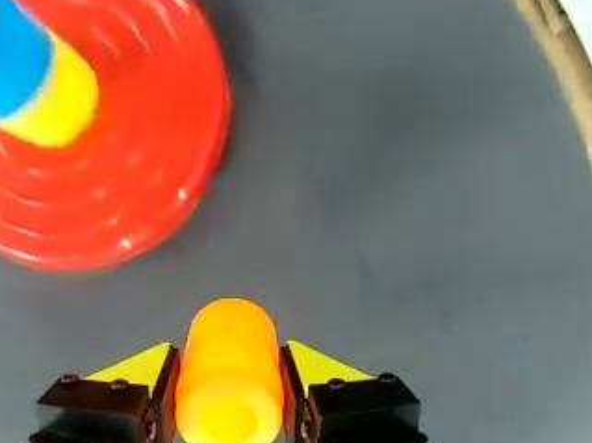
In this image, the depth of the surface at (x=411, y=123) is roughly 216 mm.
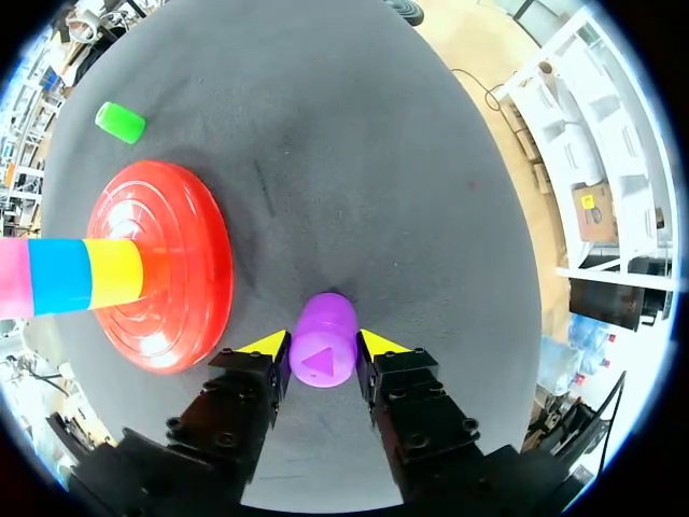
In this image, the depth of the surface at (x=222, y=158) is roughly 141 mm.
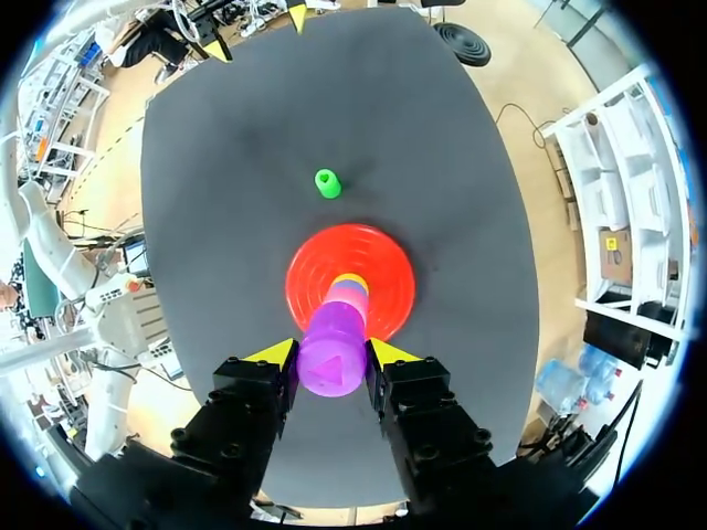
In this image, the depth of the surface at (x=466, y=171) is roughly 288 mm.
